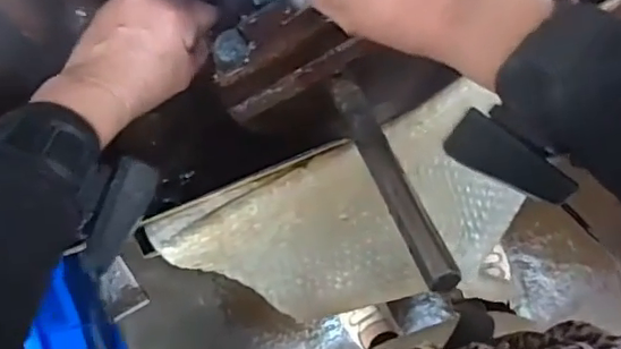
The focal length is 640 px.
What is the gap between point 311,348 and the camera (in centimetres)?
125.4

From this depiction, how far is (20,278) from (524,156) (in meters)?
0.262

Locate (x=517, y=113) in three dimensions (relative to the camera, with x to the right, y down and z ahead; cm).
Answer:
(10.8, -3.2, 33.2)

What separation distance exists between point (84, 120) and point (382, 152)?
0.606ft

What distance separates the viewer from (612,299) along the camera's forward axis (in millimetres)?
1168

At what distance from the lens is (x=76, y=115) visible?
1.284 ft

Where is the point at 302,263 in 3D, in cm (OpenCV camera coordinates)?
(-0.8, 8.6, 61.4)

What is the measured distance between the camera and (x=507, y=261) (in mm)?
1189

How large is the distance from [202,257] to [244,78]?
6.90 inches

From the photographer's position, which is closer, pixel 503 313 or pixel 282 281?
pixel 282 281

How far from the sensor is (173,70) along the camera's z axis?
1.430 ft

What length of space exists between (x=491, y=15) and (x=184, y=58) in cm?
21.1

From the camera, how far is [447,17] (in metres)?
0.346

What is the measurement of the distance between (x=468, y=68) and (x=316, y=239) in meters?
0.281

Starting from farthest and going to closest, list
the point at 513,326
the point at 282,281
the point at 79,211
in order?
the point at 513,326 → the point at 282,281 → the point at 79,211

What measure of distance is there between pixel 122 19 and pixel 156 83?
0.153 ft

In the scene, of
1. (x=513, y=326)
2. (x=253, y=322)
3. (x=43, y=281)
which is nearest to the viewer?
(x=43, y=281)

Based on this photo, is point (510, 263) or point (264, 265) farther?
point (510, 263)

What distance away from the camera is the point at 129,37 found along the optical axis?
0.418 m

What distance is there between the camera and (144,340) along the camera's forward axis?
1291 mm

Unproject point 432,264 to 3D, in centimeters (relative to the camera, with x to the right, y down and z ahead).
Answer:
(6.5, 4.8, 34.2)

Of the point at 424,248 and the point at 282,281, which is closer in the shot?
the point at 424,248

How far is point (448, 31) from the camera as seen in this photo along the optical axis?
34.8 centimetres
